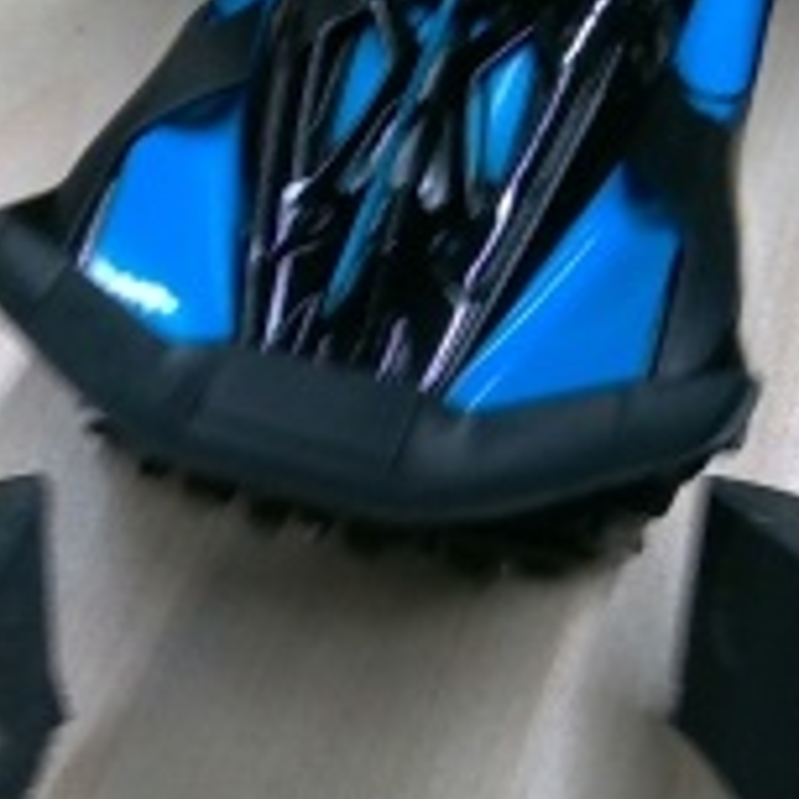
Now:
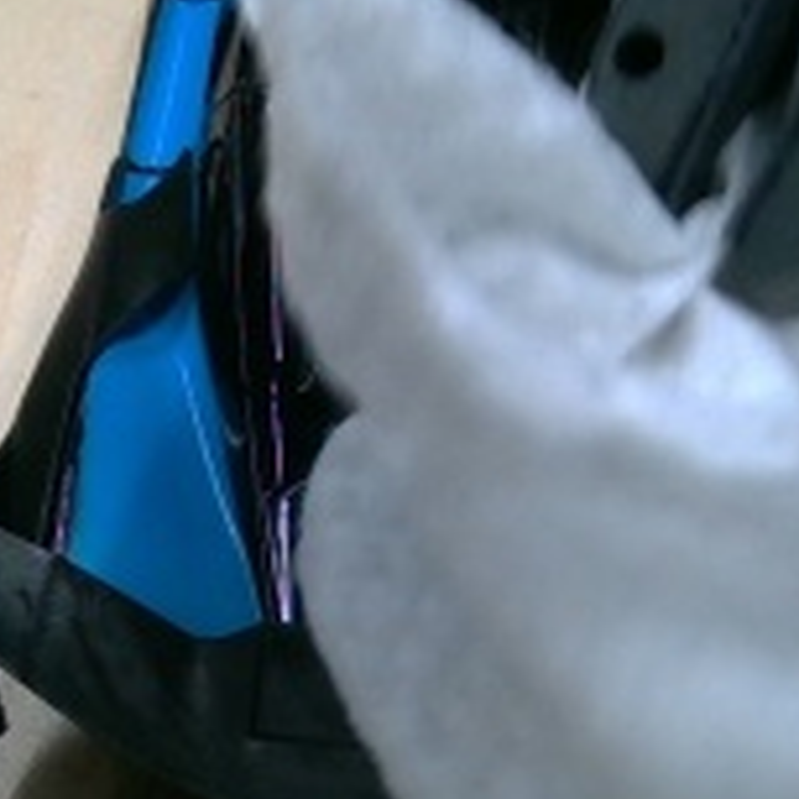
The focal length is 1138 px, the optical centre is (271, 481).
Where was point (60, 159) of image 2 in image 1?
[102, 86]
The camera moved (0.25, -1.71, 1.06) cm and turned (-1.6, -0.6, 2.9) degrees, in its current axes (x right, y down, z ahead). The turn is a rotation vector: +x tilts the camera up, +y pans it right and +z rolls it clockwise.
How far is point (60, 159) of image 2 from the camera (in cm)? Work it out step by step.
Match in image 1: (102, 86)
Lens distortion: small
With the camera's turn undone = (102, 86) rotated by (1.6, 0.6, -2.9) degrees = (92, 60)
Shift in y = 60 − 159 = -99 px
Pixels from centre = 60 − 481 = -421 px
Depth = (focal length × move down − pixels from centre × move ahead) / shift = (1138 × (-1.71) − (-421) × 1.06) / (-99) = (-1945.98 − (-446.26)) / (-99) = -1499.72 / (-99) = 15.1 cm
